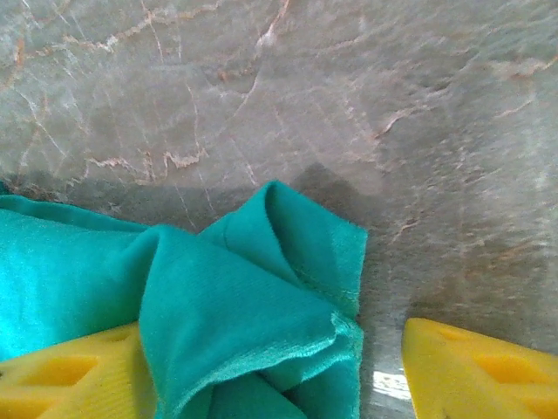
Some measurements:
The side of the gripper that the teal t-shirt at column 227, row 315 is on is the left.
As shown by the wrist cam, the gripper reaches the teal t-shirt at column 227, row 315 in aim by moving up.
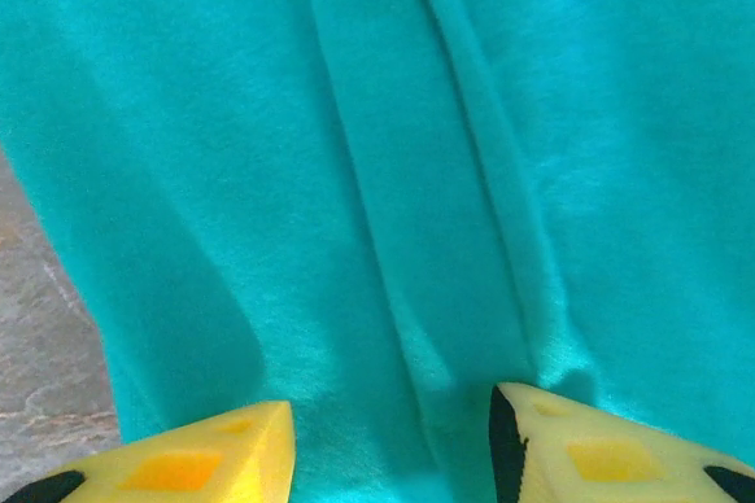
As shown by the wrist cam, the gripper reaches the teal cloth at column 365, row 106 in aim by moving up.
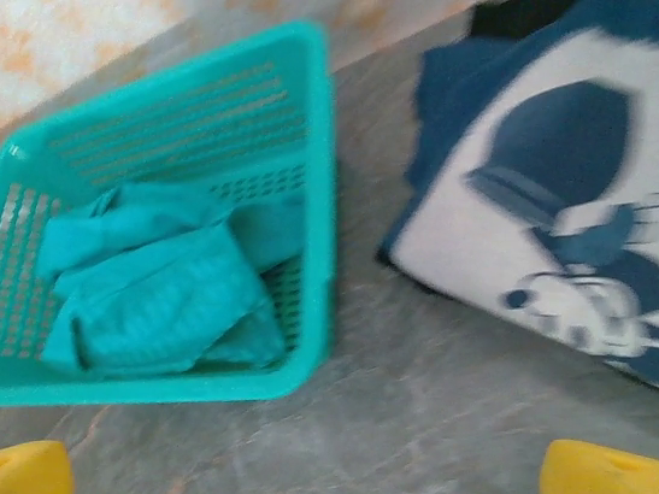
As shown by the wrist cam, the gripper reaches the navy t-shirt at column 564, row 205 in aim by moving up.
